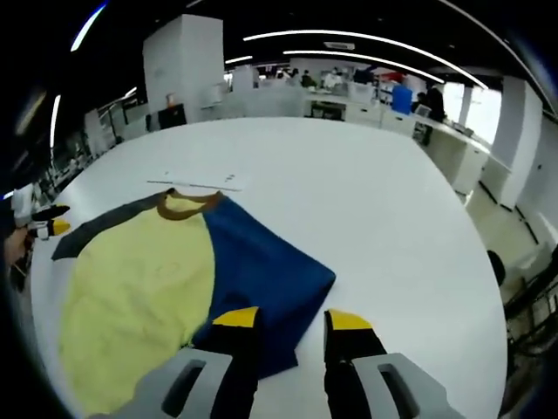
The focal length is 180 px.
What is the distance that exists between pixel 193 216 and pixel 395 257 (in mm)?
271

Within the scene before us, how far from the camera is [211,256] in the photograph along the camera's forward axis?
19.2cm

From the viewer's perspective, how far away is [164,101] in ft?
6.302

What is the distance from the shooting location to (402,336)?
4.81 inches

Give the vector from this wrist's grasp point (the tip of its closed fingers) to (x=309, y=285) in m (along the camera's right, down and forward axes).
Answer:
(0.008, -0.001, 0.030)

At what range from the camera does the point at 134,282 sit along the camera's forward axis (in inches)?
5.83

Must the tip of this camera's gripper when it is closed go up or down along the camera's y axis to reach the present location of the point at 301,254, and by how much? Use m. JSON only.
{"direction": "up", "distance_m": 0.024}

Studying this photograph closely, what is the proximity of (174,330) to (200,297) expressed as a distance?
0.139ft

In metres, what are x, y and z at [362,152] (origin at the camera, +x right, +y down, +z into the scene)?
(0.186, -0.178, 0.412)

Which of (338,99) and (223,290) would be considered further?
(338,99)

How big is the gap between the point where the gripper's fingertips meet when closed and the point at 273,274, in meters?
0.051

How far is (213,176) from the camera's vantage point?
0.334 m

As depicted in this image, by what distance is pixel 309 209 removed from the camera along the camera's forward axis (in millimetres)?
254

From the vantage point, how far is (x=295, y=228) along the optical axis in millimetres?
229

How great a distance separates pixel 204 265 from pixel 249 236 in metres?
0.062

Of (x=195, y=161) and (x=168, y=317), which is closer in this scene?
(x=168, y=317)

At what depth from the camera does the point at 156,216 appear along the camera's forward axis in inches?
9.74

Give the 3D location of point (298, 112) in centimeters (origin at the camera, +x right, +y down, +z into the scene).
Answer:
(5.3, -53.6, 77.5)

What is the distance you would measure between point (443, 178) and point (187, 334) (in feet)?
1.853

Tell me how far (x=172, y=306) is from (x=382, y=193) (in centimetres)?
32.9

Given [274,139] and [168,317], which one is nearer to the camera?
[168,317]

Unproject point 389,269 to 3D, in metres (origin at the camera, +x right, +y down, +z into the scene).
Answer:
(0.112, 0.050, 0.177)

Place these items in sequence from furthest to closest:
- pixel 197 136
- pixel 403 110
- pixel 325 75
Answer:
pixel 325 75
pixel 403 110
pixel 197 136

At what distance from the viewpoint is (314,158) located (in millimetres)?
374

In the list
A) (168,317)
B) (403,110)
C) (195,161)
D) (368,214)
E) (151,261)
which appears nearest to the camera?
(168,317)

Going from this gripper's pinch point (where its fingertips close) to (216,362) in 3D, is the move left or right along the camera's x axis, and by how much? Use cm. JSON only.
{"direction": "left", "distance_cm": 3.8}

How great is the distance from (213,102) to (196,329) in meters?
2.781
